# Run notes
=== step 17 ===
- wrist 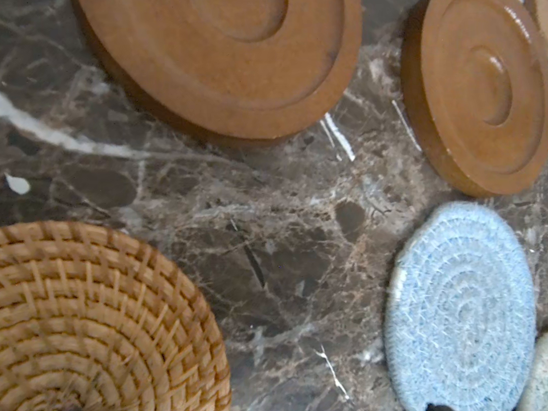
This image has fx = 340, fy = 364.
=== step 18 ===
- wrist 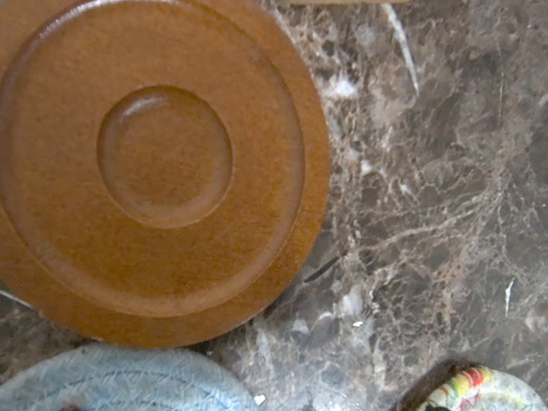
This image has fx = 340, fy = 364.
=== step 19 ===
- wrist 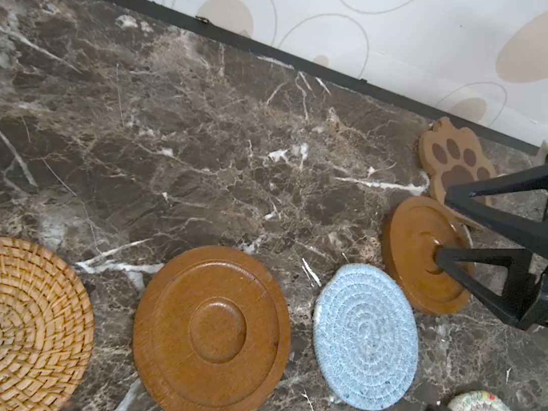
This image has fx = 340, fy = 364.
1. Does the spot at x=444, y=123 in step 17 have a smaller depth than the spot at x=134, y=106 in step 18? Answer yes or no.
No
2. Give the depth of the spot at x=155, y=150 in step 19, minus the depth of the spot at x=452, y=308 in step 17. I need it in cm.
9.2 centimetres
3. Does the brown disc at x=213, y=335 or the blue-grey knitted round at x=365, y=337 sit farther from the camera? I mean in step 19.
The blue-grey knitted round
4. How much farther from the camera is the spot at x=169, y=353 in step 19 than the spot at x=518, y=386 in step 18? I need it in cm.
4.6 centimetres
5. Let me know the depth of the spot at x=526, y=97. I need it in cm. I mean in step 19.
46.5 centimetres
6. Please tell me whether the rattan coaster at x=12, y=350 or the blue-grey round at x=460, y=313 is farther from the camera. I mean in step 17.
The blue-grey round
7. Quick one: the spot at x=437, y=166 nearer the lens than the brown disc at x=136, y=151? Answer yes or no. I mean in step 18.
No
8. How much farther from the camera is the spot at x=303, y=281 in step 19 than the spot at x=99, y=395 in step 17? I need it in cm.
18.2 centimetres
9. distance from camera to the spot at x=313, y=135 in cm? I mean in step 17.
14.6 centimetres
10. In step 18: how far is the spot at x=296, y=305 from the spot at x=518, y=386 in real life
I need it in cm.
11.9 centimetres
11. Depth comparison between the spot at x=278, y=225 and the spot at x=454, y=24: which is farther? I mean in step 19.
The spot at x=454, y=24
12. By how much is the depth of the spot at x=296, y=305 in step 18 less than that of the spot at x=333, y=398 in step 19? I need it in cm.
12.6 centimetres
